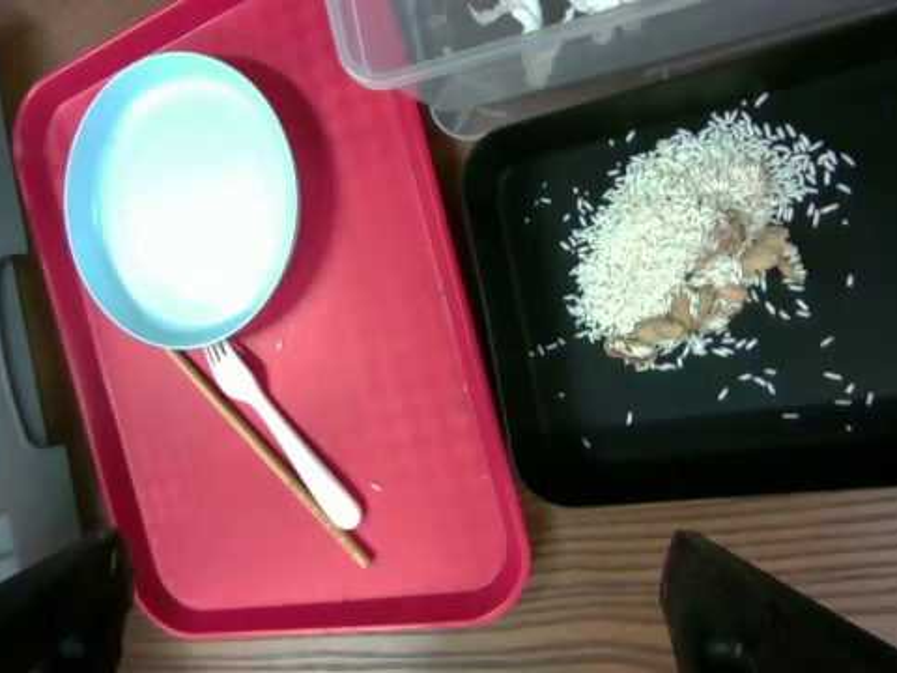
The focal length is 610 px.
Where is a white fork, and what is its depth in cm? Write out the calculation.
Position in the image: (238, 382)
Edge pixels: (210, 346), (354, 528)
Apparent span = √((354 - 210)² + (528 - 346)²) = 232 px
Physical span ≈ 14.9 cm
Distance = focal length · physical span / apparent span = 610 · 14.9 / 232 = 39.2 cm
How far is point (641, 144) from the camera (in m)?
0.30
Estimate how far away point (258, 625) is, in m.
0.41
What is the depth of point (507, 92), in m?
0.30
